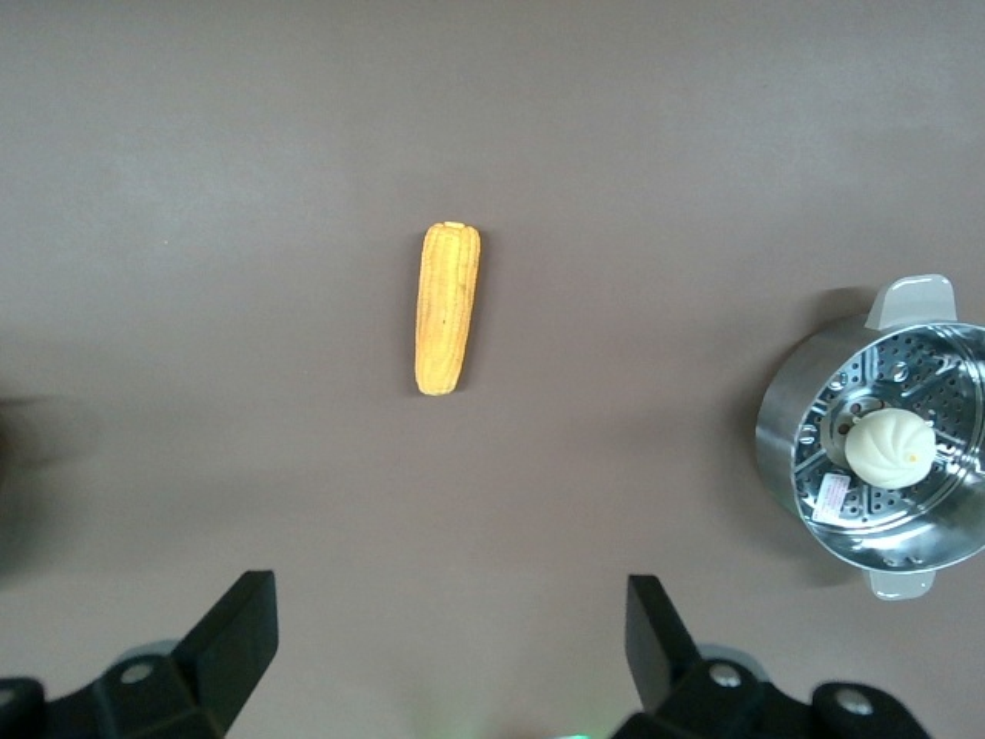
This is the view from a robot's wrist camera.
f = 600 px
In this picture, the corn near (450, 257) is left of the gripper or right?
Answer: left
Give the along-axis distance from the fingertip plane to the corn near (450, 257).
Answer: 36.3 cm
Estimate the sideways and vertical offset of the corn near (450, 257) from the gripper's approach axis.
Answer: left 2.5 cm, then up 11.6 cm
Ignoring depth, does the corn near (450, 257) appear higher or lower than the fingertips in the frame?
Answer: higher
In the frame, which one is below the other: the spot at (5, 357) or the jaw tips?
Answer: the jaw tips
